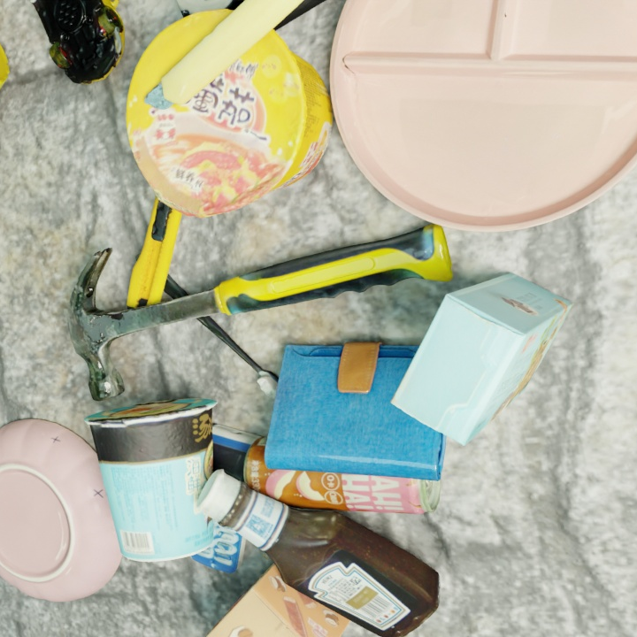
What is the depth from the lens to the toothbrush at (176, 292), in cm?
70.1
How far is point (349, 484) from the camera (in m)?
0.617
